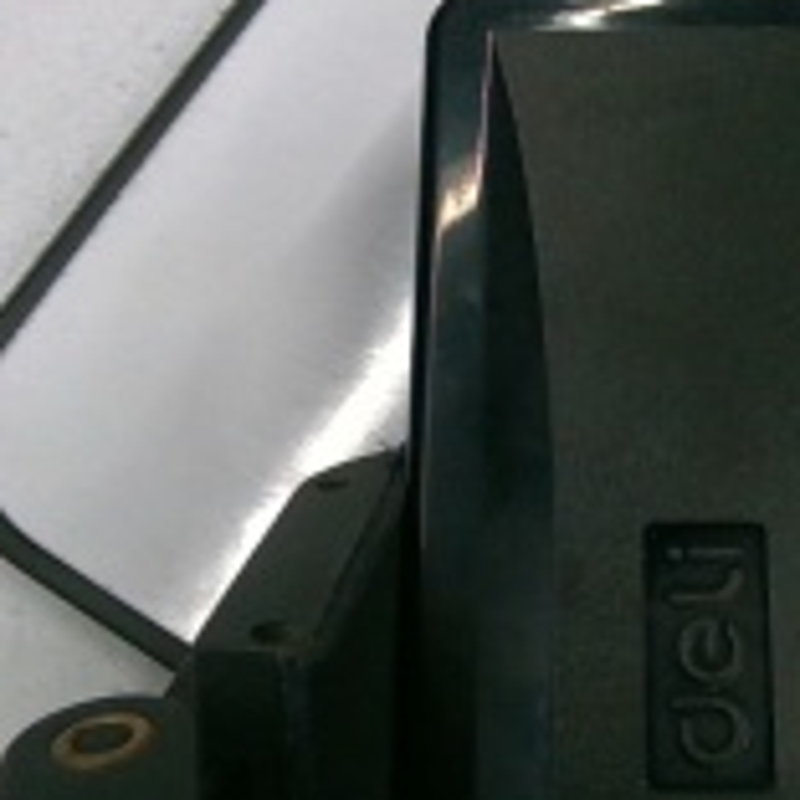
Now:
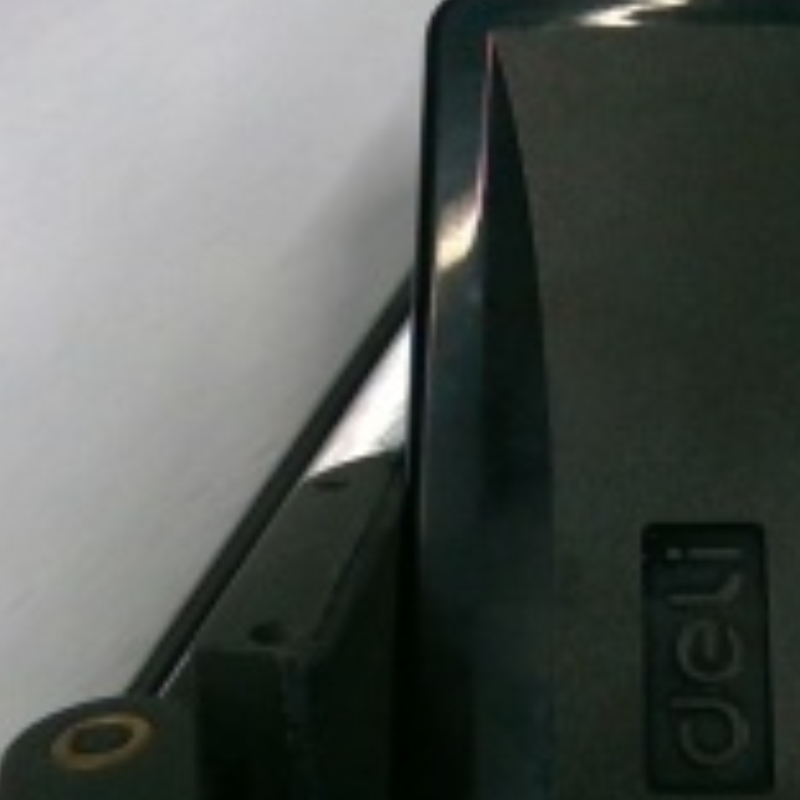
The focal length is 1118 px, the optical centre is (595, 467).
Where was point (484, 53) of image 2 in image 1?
on the gripper
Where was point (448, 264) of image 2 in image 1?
moved
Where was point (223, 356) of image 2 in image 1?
out of view
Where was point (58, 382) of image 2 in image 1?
out of view
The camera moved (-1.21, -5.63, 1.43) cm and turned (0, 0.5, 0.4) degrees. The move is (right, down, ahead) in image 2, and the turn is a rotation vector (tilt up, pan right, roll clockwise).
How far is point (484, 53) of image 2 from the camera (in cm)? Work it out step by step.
Match in image 1: it moves with the camera, so can't triangulate
Estimated depth ≈ 9.2 cm
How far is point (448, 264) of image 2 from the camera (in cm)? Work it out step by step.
Match in image 1: it moved, so can't triangulate
Estimated depth ≈ 8.8 cm
